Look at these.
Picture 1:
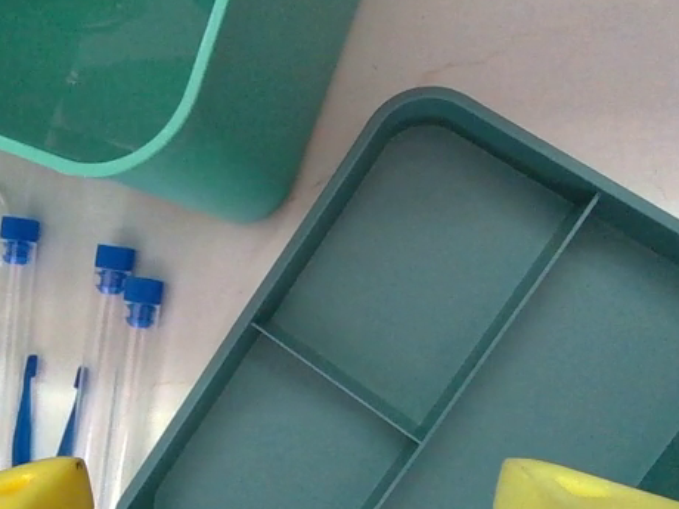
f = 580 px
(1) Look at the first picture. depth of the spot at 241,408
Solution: approx. 23.0 centimeters
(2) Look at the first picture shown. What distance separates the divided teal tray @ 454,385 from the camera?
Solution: approx. 21.6 centimeters
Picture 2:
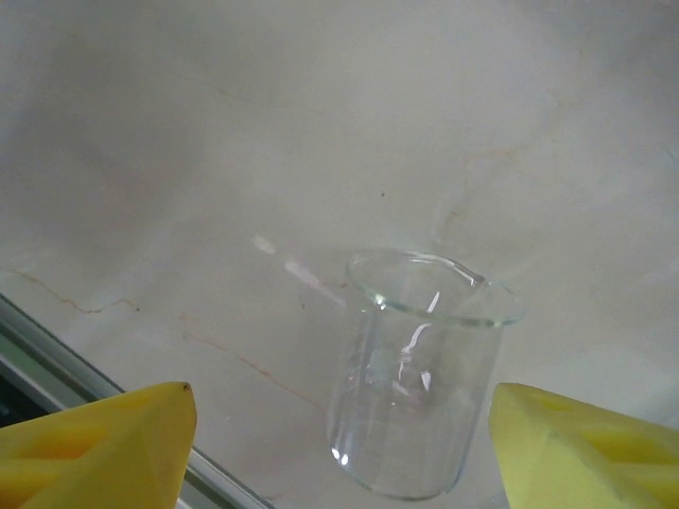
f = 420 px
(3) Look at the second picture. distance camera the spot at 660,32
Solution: approx. 10.8 centimeters
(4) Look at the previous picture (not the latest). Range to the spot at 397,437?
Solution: approx. 22.2 centimeters
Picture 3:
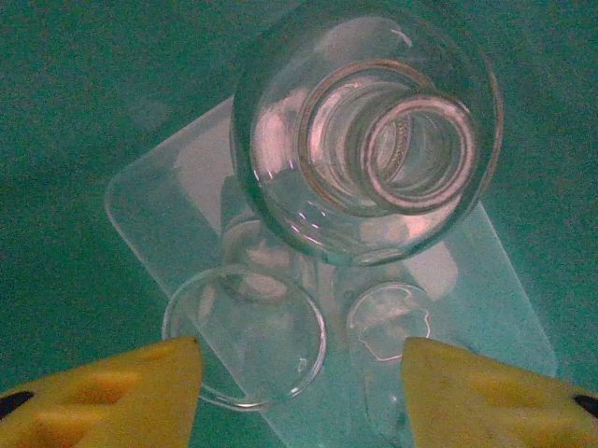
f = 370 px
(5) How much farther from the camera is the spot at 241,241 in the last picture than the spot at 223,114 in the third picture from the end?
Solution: 3.3 centimeters
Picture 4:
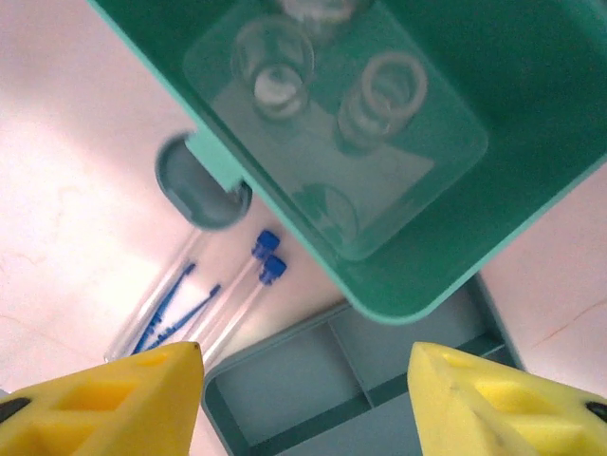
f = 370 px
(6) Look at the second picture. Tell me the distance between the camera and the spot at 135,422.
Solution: approx. 7.1 centimeters
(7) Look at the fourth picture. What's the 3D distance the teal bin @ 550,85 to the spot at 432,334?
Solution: approx. 18.2 centimeters
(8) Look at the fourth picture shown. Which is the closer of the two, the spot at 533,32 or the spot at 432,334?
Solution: the spot at 533,32
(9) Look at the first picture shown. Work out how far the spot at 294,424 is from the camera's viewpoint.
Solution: approx. 22.7 centimeters
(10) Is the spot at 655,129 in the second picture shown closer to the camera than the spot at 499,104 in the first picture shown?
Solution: yep
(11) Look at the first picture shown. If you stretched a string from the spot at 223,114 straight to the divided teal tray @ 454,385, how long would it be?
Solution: approx. 13.6 centimeters
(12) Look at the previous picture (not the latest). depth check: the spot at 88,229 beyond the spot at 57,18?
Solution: yep
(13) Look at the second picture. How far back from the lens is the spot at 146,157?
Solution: approx. 15.6 centimeters
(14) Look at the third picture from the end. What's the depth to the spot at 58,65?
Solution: approx. 15.7 centimeters
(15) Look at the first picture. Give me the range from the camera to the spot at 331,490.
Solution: approx. 22.3 centimeters
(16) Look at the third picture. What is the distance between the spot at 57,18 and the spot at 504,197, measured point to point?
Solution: approx. 19.4 centimeters
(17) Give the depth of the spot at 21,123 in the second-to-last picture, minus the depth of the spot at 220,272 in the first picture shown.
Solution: -8.8 centimeters
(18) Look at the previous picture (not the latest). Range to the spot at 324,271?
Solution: approx. 16.8 centimeters
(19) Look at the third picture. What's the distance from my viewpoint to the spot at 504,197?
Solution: approx. 15.8 centimeters
